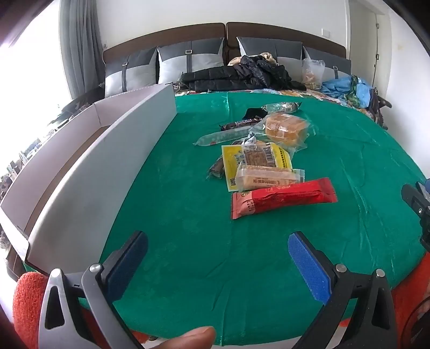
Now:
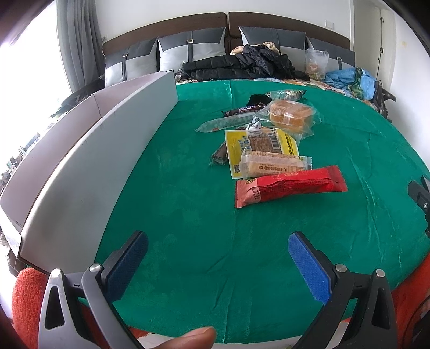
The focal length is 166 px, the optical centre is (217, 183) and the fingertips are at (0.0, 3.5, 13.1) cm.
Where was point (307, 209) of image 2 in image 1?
[299, 219]
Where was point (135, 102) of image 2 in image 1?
[137, 116]
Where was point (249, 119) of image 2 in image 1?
[245, 133]
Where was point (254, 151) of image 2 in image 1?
[249, 165]
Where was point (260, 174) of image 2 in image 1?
[255, 187]
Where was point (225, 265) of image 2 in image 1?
[222, 270]
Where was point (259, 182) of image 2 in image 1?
[254, 195]
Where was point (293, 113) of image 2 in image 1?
[287, 127]
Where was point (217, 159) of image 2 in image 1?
[214, 173]
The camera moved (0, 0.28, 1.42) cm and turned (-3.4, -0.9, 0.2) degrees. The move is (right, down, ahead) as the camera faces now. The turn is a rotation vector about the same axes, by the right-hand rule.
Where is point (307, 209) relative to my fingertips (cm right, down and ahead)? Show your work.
In image 1: (299, 219)
Lens distortion: too large to triangulate
Depth ≈ 17.7 cm
Right of the camera ≈ 10.8 cm
Down from the camera ≈ 3.2 cm
Offset = (right, down, depth) − fingertips = (10.8, 3.2, 17.7) − (0.0, 3.5, 13.1) = (10.8, -0.3, 4.6) cm
Between the fingers? no
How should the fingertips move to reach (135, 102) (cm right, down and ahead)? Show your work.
In image 1: (137, 116)
Lens distortion: too large to triangulate
Depth ≈ 23.1 cm
Right of the camera ≈ -13.8 cm
Down from the camera ≈ -13.8 cm
Offset = (right, down, depth) − fingertips = (-13.8, -13.8, 23.1) − (0.0, 3.5, 13.1) = (-13.8, -17.3, 10.0) cm
Between the fingers? no
